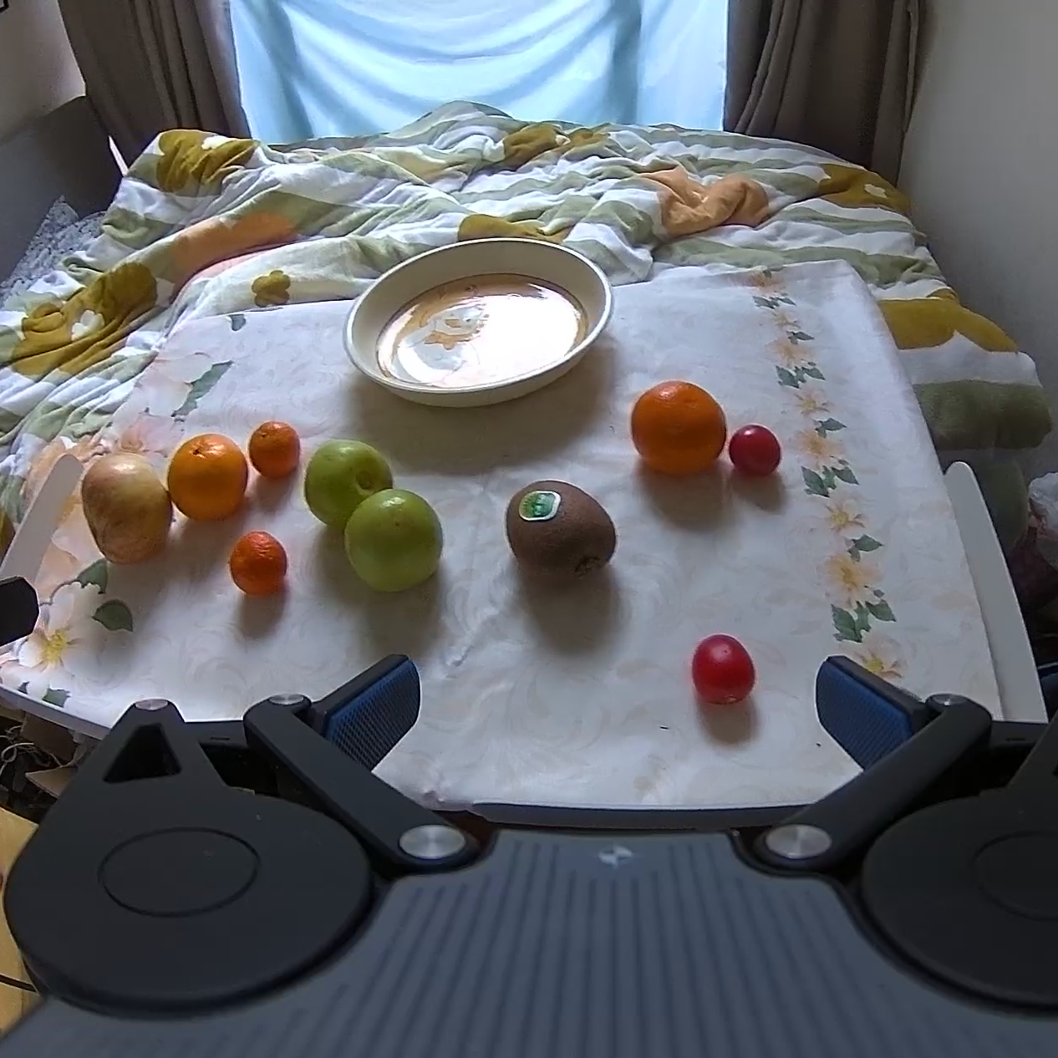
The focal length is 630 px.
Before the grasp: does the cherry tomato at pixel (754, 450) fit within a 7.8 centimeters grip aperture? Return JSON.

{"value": true}

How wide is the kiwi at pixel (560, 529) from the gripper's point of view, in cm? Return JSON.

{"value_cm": 5.2}

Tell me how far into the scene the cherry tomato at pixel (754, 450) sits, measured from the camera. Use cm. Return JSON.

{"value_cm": 35.7}

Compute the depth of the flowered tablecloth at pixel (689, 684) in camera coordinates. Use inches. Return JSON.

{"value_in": 11.5}

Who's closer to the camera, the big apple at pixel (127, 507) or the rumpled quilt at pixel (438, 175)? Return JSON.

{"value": "big apple"}

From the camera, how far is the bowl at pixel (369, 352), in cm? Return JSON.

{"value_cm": 41.8}

